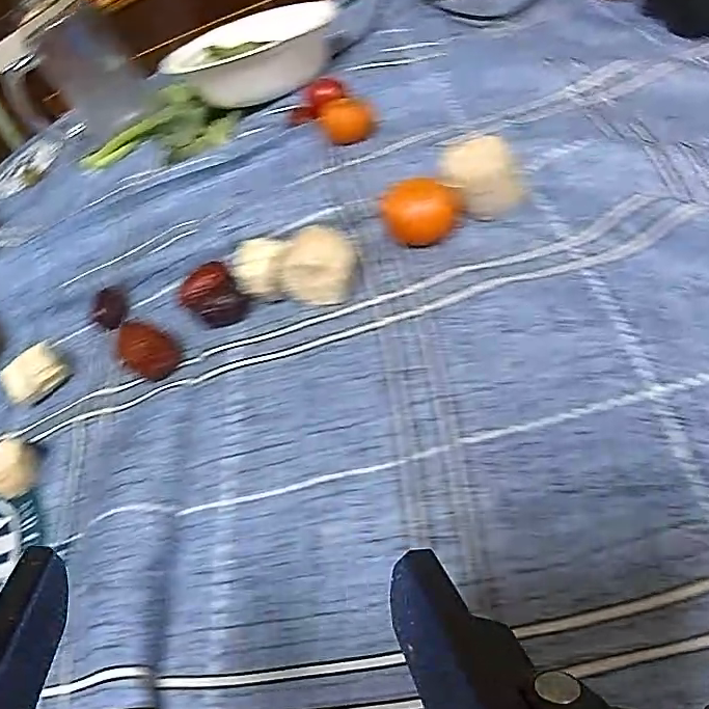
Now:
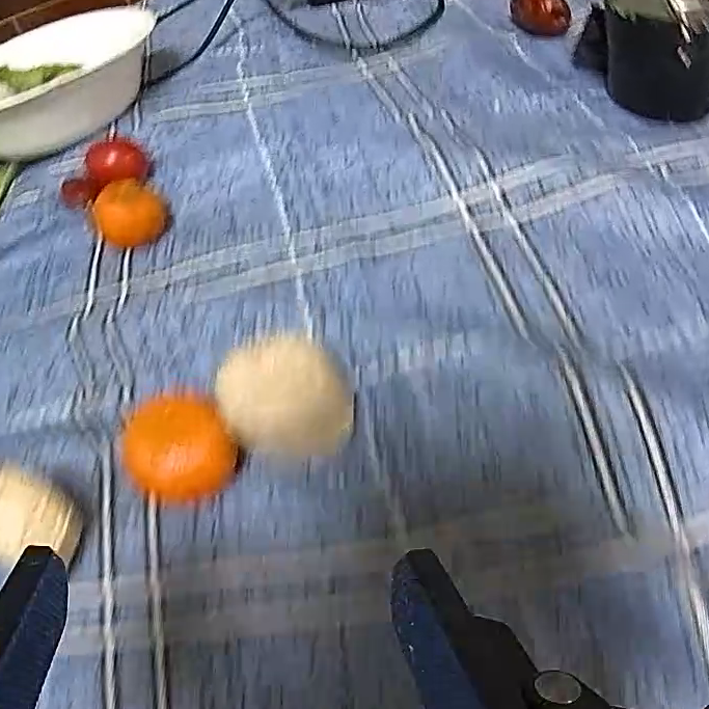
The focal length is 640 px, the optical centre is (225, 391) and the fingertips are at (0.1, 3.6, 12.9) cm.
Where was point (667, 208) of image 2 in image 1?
[708, 79]
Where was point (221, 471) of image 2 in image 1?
[451, 217]
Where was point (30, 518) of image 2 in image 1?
[320, 263]
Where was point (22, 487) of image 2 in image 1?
[312, 241]
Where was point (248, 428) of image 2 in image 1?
[465, 188]
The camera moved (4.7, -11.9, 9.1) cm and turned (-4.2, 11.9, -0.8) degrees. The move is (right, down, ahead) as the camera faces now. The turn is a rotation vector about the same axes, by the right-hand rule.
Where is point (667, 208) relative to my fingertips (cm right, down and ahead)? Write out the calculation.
In image 1: (708, 79)
Lens distortion: too large to triangulate
Estimated depth ≈ 19.4 cm
Right of the camera ≈ 16.9 cm
Down from the camera ≈ -7.0 cm
From the fingertips = (right, down, depth) - fingertips = (16.9, -7.0, 19.4) - (0.1, 3.6, 12.9) = (16.8, -10.6, 6.5) cm
Between the fingers? no
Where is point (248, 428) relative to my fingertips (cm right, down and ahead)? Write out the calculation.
In image 1: (465, 188)
Lens distortion: too large to triangulate
Estimated depth ≈ 17.2 cm
Right of the camera = (x - centre x) · depth / focal length = (248 - 225) · 17.2 / 640 = 0.6 cm
Down from the camera = (y - centre y) · depth / focal length = (428 - 391) · 17.2 / 640 = 1.0 cm
From the fingertips = (right, down, depth) - fingertips = (0.6, 1.0, 17.2) - (0.1, 3.6, 12.9) = (0.5, -2.6, 4.3) cm
Between the fingers? no
